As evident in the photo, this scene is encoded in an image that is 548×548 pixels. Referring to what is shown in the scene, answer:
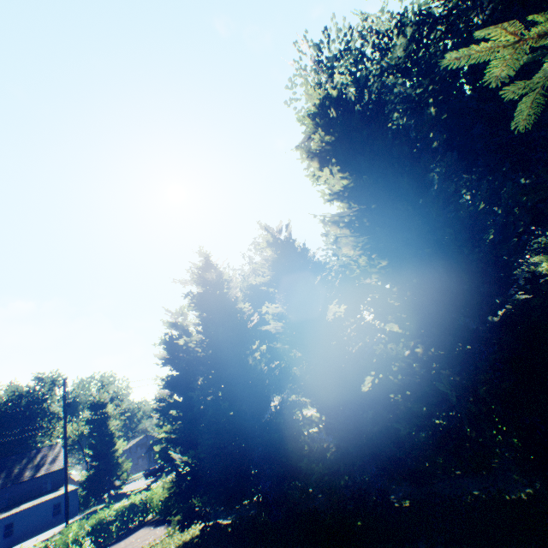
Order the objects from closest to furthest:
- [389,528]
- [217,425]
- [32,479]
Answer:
[389,528], [217,425], [32,479]

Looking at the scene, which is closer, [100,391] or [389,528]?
[389,528]

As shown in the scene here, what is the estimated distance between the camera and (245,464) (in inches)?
411

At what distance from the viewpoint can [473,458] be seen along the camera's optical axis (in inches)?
385

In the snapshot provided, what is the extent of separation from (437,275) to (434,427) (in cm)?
461

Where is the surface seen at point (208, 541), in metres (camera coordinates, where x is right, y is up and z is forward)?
(-2.99, -12.22, 12.52)

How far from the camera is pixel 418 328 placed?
8.13 meters

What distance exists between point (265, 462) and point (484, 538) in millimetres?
7449

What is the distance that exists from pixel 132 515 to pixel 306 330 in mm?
22310

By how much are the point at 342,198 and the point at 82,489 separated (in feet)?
179

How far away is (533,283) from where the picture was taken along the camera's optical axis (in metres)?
8.18

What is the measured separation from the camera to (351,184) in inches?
362

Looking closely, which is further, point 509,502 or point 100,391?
point 100,391

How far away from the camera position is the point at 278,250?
13516 mm

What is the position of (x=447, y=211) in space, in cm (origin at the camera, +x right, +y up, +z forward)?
(605, 219, 955)

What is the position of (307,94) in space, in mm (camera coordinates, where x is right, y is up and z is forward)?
(1606, 8516, 13008)

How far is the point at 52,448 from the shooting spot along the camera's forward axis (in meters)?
48.6

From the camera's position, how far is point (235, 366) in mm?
14094

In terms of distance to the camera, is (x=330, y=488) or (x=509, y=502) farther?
(x=330, y=488)

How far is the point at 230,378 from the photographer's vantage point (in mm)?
13297

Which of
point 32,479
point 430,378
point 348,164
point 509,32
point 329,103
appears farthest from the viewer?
point 32,479

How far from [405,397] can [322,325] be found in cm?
464

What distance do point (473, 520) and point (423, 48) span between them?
74.2 feet
